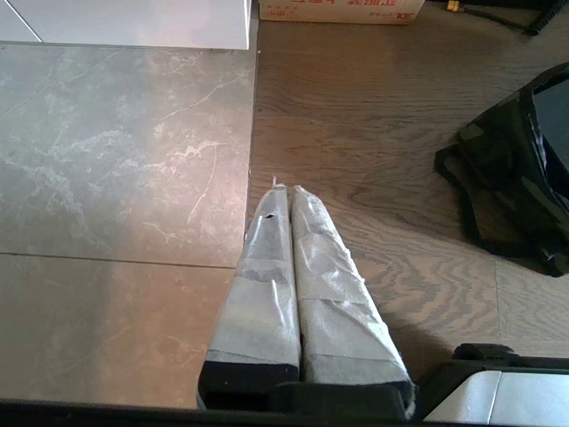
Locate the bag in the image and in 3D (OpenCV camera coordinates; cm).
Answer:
(518, 178), at (35.4, -5.3, 59.9)

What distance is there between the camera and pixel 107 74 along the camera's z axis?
0.732 m

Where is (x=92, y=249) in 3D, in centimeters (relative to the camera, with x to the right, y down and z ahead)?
(-34.6, 6.5, 65.5)

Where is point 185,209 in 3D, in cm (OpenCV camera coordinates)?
(-18.1, -0.7, 68.1)

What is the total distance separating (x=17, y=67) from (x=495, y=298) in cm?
101.0

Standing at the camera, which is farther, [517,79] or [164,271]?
[517,79]

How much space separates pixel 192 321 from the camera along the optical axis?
2.091ft

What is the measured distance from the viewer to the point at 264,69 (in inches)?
29.53

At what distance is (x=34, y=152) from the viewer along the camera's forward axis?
0.689 metres

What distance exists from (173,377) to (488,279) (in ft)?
1.863

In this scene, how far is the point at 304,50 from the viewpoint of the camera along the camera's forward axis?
0.762 m

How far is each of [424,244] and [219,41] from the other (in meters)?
0.496

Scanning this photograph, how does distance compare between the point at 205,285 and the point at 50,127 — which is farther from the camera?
the point at 50,127

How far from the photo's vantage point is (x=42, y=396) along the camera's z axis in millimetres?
592

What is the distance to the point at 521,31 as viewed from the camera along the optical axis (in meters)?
0.792

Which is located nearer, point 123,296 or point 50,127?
point 123,296

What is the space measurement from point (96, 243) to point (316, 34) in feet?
1.927

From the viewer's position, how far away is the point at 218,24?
571 mm
